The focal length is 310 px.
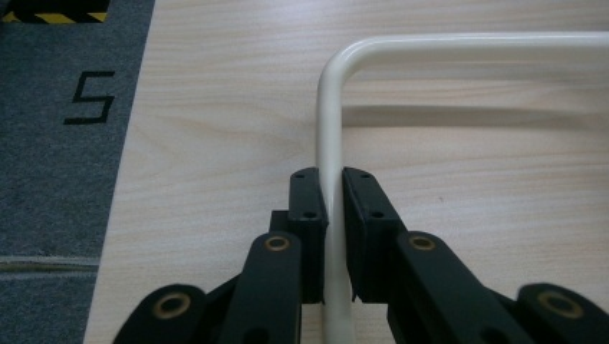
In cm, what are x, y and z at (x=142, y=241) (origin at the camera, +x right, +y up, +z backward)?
(-6.6, -2.9, -12.8)

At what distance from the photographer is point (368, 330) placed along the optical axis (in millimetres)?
99

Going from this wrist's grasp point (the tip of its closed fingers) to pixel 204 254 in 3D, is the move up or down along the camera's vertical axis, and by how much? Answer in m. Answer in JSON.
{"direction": "down", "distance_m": 0.026}

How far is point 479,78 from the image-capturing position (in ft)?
0.571

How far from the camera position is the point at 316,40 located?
0.595 ft

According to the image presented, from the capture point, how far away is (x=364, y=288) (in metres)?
0.079

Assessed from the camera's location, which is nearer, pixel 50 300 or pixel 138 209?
pixel 138 209

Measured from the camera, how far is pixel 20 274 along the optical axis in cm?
71.2

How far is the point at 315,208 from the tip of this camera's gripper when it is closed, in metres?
0.033

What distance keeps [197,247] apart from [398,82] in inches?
5.18

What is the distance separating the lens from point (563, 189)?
0.477 feet

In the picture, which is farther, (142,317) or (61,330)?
(61,330)

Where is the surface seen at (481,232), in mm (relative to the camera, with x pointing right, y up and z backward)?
(78, -26, -135)

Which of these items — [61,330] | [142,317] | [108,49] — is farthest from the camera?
[108,49]

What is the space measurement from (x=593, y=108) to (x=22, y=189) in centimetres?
108.8

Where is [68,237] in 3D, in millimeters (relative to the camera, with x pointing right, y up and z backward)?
(-573, -158, -752)

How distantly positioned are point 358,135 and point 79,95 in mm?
1071

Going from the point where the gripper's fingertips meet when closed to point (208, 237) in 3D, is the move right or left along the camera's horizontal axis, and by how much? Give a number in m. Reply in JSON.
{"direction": "left", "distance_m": 0.049}

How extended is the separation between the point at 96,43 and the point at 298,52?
1.149 metres

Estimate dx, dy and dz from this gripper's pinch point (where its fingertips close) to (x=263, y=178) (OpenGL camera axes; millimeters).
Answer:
(-28, 5, -29)

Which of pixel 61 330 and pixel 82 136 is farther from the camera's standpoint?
pixel 82 136

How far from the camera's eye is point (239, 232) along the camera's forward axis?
0.131 metres

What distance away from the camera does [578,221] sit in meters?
0.139

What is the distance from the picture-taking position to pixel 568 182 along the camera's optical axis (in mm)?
147

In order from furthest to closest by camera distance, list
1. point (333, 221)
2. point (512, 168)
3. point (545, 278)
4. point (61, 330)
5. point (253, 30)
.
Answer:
point (61, 330)
point (253, 30)
point (512, 168)
point (545, 278)
point (333, 221)

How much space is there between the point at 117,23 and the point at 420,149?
1.261 m

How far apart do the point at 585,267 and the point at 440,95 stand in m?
0.100
